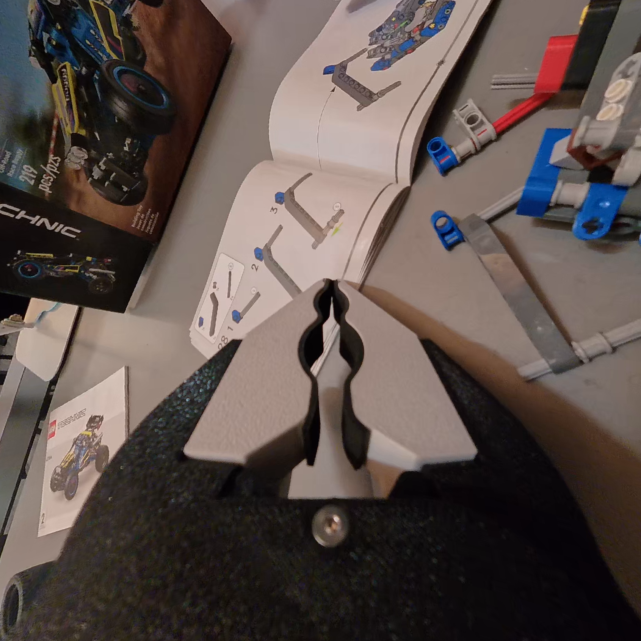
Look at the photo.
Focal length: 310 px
how far away is the point at (185, 53) from the camera in this shot
=> 9.5 inches.
From the camera's point of view, is the point at (585, 159) or the point at (63, 115) farther away?
=> The point at (63, 115).
In this photo, does the point at (603, 177) lie less than 9 inches from the point the shot was taken from?
=> Yes.
